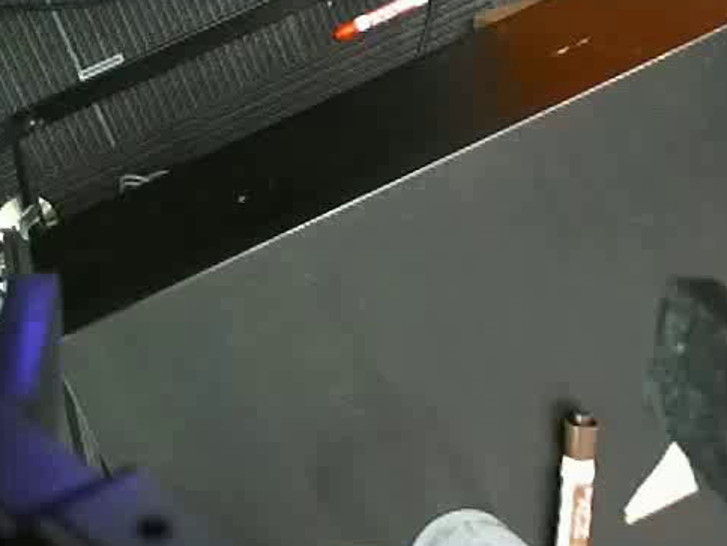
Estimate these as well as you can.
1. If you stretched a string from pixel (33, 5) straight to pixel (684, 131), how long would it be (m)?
They're about 0.79 m apart.
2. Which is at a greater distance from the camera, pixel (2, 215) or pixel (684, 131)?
Probably pixel (2, 215).
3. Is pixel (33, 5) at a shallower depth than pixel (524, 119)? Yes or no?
no
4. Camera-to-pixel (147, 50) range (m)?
Roughly 1.26 m from the viewpoint.
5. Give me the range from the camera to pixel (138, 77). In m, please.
1.26 m from the camera.
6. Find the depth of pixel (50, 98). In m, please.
Pixel (50, 98) sits about 1.24 m away.
